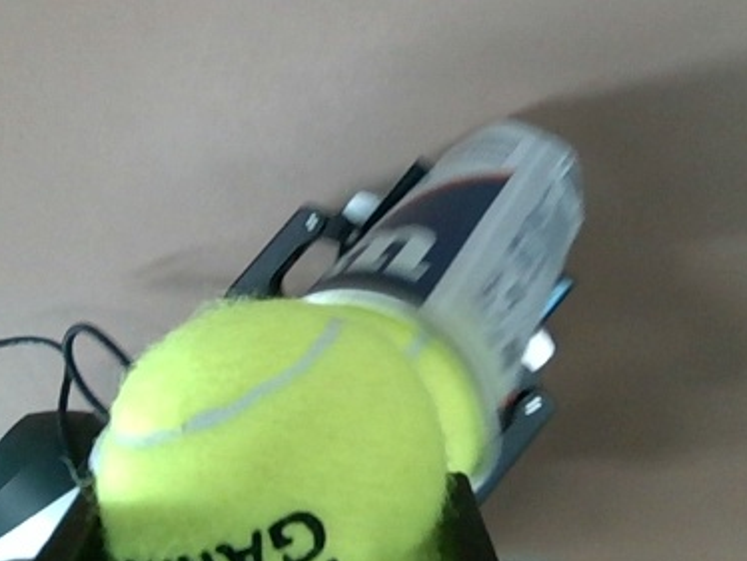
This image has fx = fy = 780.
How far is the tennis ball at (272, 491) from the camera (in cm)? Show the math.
Actual size ≈ 6.0 cm
Edge pixels: (96, 491), (446, 491)
Apparent size = 446 - 96 = 350 px
Distance = focal length × actual size / apparent size = 780 × 6.0 / 350 = 13.4 cm
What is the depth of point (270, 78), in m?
0.44
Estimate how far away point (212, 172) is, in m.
0.49
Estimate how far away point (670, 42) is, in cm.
34.2
